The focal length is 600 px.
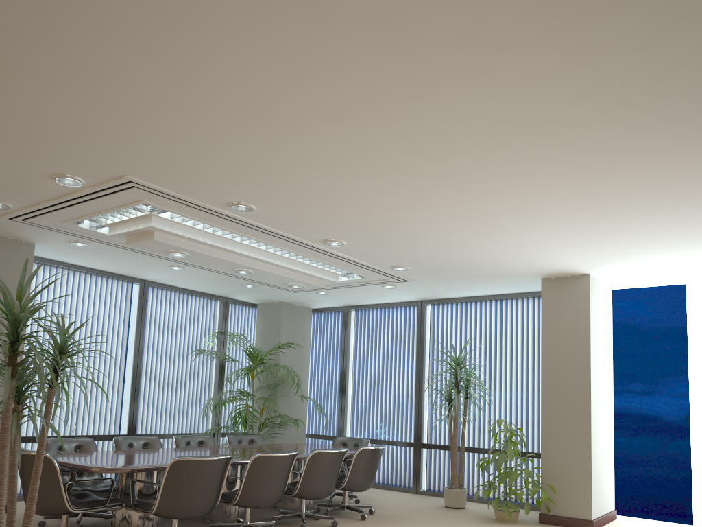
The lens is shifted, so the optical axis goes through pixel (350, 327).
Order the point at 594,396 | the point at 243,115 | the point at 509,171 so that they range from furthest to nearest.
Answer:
the point at 594,396
the point at 509,171
the point at 243,115

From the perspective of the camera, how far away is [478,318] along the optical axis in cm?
925

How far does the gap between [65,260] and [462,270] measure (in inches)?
201

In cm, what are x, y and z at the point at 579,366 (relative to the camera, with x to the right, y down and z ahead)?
(277, 46, 733)

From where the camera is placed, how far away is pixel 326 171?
14.6 feet

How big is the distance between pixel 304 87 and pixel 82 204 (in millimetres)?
3068

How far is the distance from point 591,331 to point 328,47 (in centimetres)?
558

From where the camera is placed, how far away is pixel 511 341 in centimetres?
893

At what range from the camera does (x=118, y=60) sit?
308 cm

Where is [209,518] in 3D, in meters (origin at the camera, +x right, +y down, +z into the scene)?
(-1.56, 2.10, 6.68)

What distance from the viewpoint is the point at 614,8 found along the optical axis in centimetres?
253

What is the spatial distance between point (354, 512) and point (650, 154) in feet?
17.5

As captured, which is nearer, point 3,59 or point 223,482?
point 3,59

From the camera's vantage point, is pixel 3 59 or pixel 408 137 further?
pixel 408 137

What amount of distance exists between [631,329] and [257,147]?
103ft

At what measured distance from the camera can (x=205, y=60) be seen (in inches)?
120

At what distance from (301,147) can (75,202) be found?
249 cm

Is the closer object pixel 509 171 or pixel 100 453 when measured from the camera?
pixel 509 171

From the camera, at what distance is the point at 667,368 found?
30844 mm

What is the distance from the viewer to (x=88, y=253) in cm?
741

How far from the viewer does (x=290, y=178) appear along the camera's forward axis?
4636 millimetres

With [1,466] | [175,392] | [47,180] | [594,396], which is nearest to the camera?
[1,466]

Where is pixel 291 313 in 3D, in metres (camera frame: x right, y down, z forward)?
(-1.05, -0.24, 10.56)
